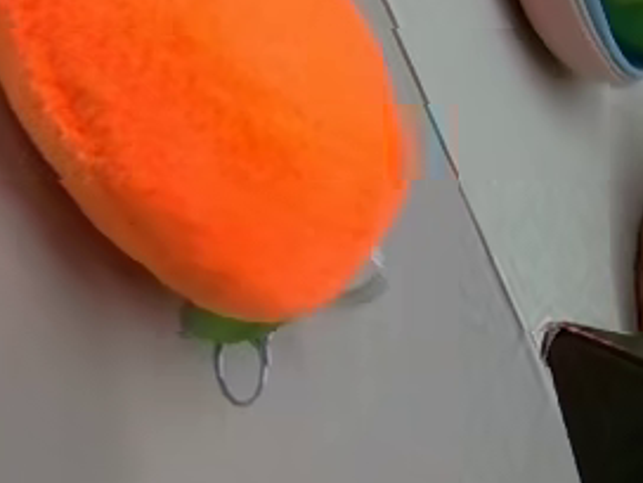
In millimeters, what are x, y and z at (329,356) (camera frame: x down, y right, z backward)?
(27, 2, -226)

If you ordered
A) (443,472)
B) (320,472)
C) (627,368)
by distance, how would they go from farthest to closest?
(443,472), (320,472), (627,368)

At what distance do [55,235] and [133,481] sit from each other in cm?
4.5

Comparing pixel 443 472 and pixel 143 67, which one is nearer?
pixel 143 67

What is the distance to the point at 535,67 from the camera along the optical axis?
1.339ft

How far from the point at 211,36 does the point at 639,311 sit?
1.230 feet

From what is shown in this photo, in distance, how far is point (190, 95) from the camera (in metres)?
0.14

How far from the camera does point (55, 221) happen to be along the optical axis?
6.04 inches

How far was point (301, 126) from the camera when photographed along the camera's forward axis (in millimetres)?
150

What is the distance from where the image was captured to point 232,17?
0.14 m

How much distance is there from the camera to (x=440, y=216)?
0.30 m

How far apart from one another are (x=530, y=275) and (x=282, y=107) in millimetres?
230

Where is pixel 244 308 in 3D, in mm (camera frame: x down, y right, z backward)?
(11, -13, -159)

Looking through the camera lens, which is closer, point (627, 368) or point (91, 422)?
point (627, 368)

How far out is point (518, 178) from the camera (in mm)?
367

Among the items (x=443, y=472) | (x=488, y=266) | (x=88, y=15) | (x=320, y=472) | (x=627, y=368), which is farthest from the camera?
(x=488, y=266)

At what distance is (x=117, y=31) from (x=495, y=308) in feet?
0.70

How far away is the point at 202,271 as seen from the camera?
5.87 inches

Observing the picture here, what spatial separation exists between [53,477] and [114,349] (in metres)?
0.03

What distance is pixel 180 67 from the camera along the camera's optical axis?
140 millimetres

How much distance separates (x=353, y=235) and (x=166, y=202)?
3.6 cm

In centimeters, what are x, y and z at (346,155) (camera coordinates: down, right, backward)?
(-1.4, 0.4, -15.7)

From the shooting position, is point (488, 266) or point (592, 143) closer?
point (488, 266)
